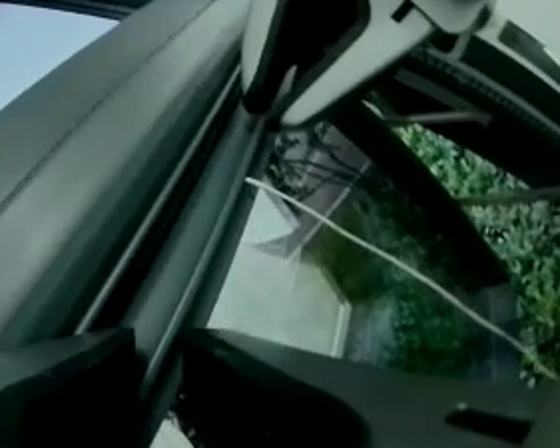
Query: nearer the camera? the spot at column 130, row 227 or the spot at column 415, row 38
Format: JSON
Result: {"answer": "spot at column 130, row 227"}
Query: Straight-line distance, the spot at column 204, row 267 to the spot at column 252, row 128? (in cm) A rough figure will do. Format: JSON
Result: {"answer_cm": 9}
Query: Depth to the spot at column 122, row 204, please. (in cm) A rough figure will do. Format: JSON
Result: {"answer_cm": 11}
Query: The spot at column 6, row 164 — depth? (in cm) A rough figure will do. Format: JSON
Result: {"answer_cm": 10}
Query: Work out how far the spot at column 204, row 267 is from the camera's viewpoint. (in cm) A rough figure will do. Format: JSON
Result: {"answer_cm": 12}
